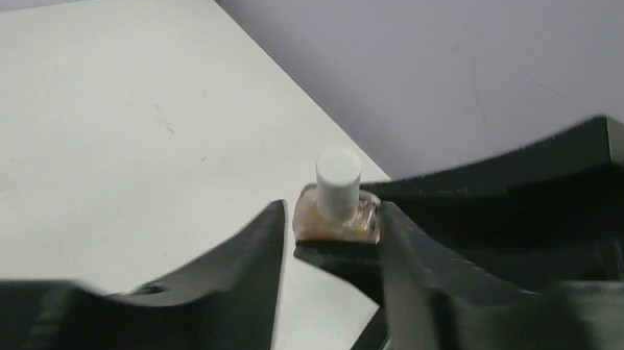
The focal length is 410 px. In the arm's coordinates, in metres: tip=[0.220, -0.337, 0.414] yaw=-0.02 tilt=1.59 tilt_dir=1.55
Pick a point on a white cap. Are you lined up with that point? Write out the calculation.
White cap: pixel (339, 166)
Going straight down, the gripper lands at: (331, 209)
Error right in the image ≈ -0.005 m
Error up in the image ≈ 0.008 m
Image right, in the arm's axes = (cos(yaw), sin(yaw)) = (cos(-0.02), sin(-0.02)) = (1.000, -0.020)
Image up, in the arm's axes = (-sin(yaw), cos(yaw)) = (0.020, 1.000)
Move = error right × image right + error up × image up = -0.005 × (1.000, -0.020) + 0.008 × (0.020, 1.000) = (-0.005, 0.008) m
Target = tip + move = (0.220, -0.337) + (-0.005, 0.008) = (0.215, -0.329) m
Distance to move = √((-0.005)² + 0.008²) = 0.009 m
Lined up (within 0.02 m)? 0.009 < 0.02, so yes
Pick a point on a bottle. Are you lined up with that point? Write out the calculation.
Bottle: pixel (332, 208)
Going straight down, the gripper lands at: (331, 209)
Error right in the image ≈ 0.002 m
Error up in the image ≈ 0.004 m
Image right, in the arm's axes = (cos(yaw), sin(yaw)) = (cos(-0.02), sin(-0.02)) = (1.000, -0.020)
Image up, in the arm's axes = (-sin(yaw), cos(yaw)) = (0.020, 1.000)
Move = error right × image right + error up × image up = 0.002 × (1.000, -0.020) + 0.004 × (0.020, 1.000) = (0.002, 0.004) m
Target = tip + move = (0.220, -0.337) + (0.002, 0.004) = (0.222, -0.333) m
Distance to move = √(0.002² + 0.004²) = 0.004 m
Lined up (within 0.02 m)? 0.004 < 0.02, so yes
